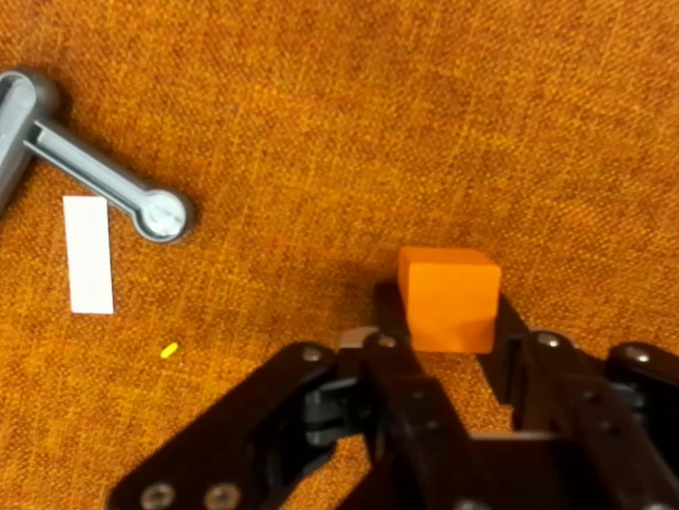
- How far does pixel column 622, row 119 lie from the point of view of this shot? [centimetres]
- 15.8 cm
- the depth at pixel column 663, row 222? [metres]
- 0.163 m
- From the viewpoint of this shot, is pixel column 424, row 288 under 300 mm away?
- Yes
